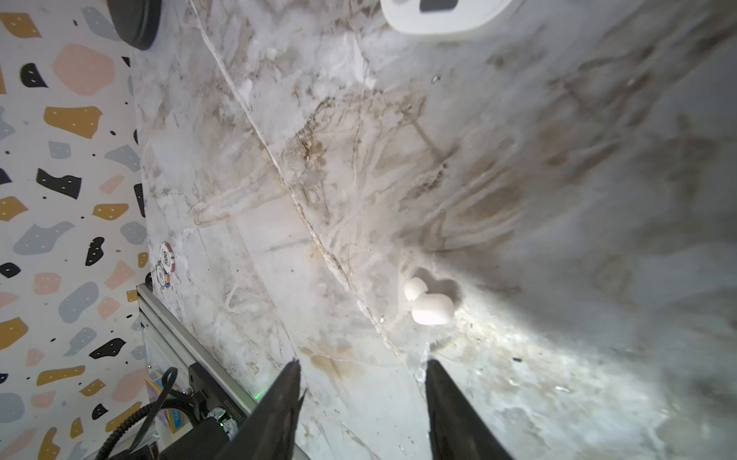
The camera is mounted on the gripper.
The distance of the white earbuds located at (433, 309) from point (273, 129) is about 159 mm.
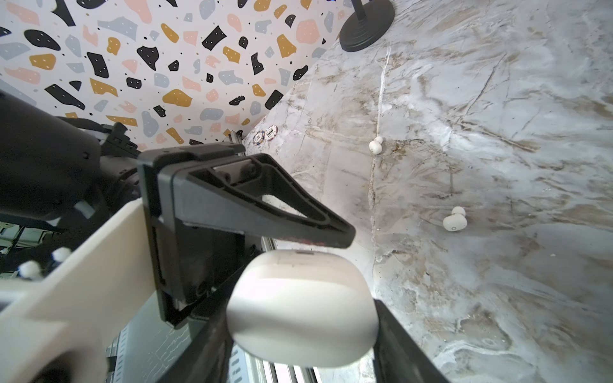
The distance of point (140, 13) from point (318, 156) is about 430 mm.
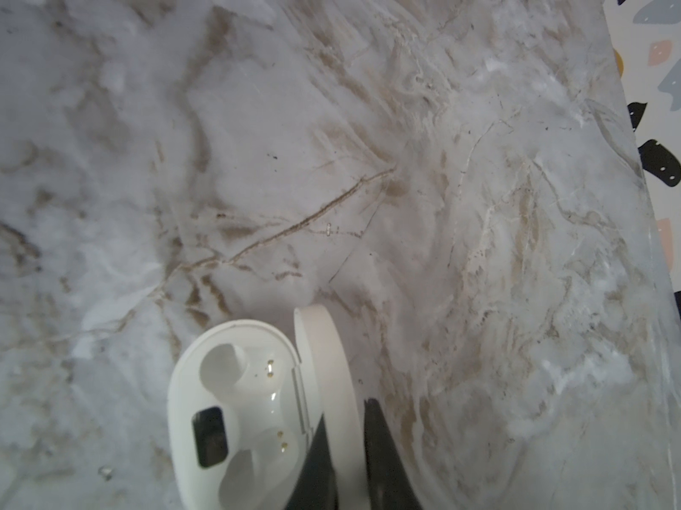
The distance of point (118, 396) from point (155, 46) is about 118 mm.
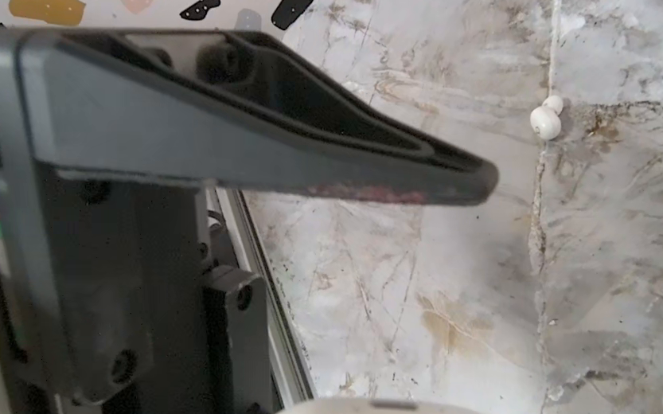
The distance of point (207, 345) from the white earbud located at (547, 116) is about 256 mm.
